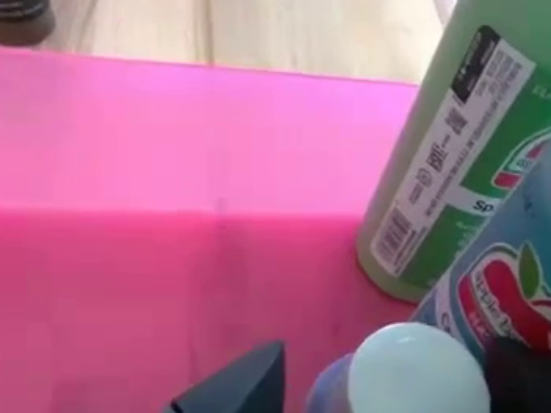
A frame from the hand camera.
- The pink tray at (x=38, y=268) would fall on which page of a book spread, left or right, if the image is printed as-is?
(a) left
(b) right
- (a) left
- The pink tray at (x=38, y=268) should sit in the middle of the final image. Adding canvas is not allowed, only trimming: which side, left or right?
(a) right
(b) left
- (a) right
